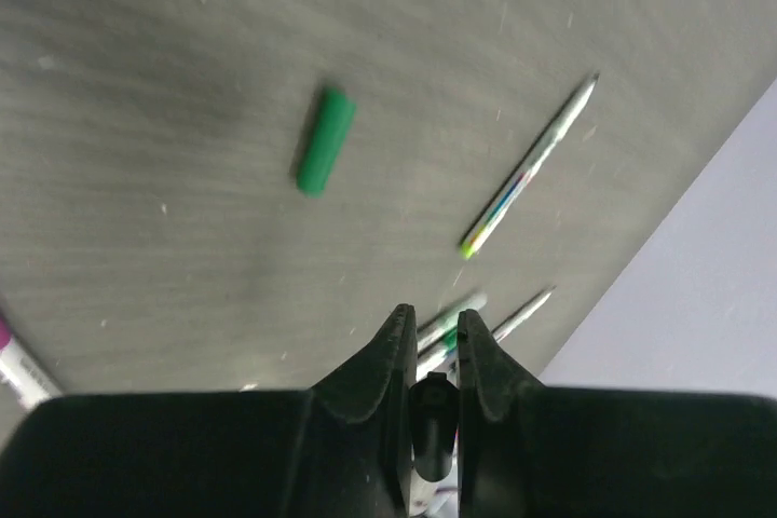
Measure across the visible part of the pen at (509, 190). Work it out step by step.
Actual span ≈ 13.8 cm
Endpoints: (462, 254), (598, 74)
Apparent span = √((598 - 462)² + (254 - 74)²) = 226 px
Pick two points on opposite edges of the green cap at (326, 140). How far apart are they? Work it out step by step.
Actual span ≈ 4.2 cm
Endpoints: (310, 195), (341, 92)
Apparent span = √((341 - 310)² + (195 - 92)²) = 108 px
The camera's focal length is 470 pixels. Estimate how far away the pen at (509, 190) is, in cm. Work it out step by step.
Distance from the camera = focal length · actual span / apparent span = 470 · 13.8 / 226 = 28.7 cm
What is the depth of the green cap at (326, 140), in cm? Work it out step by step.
Distance from the camera = focal length · actual span / apparent span = 470 · 4.2 / 108 = 18.3 cm
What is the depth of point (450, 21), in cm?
18.8
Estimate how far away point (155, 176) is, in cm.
15.1
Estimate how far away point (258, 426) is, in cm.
3.3
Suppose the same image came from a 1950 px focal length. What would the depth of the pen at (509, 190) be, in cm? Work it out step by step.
Distance from the camera = focal length · actual span / apparent span = 1950 · 13.8 / 226 = 119.1 cm
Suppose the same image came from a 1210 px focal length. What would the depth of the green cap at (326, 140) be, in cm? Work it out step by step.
Distance from the camera = focal length · actual span / apparent span = 1210 · 4.2 / 108 = 47.1 cm
